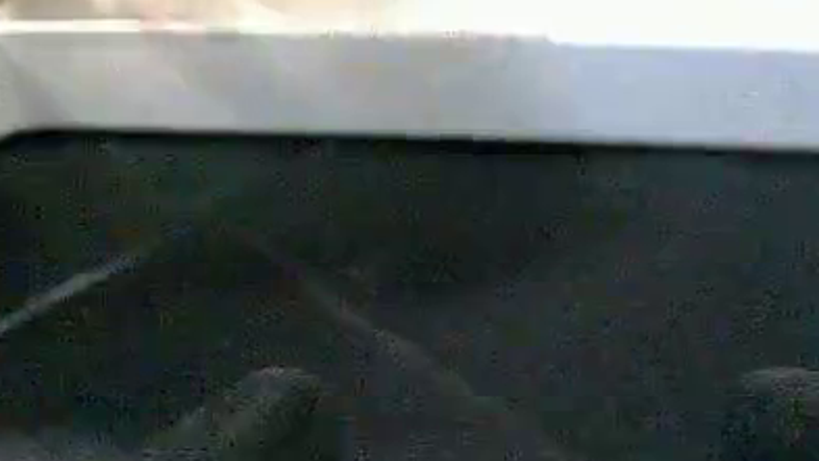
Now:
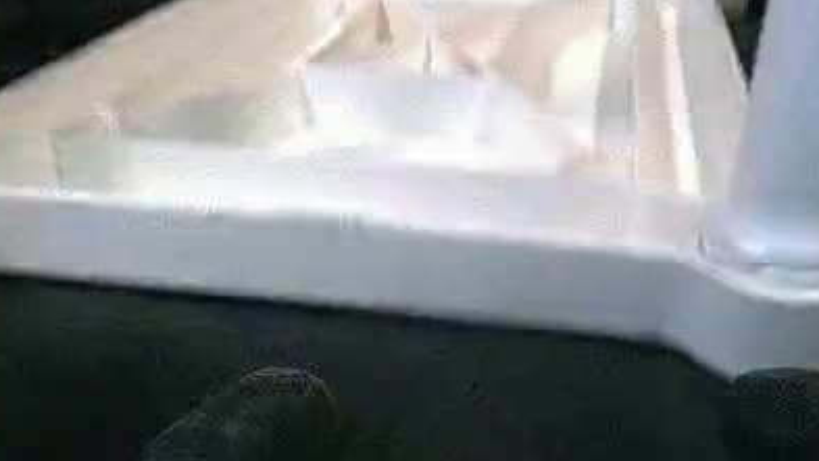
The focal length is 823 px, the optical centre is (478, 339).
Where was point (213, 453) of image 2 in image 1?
on the gripper
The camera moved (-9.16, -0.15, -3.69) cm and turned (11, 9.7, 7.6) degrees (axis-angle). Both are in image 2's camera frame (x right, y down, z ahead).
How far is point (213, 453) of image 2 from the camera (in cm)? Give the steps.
In image 1: it moves with the camera, so can't triangulate
Depth ≈ 8.1 cm
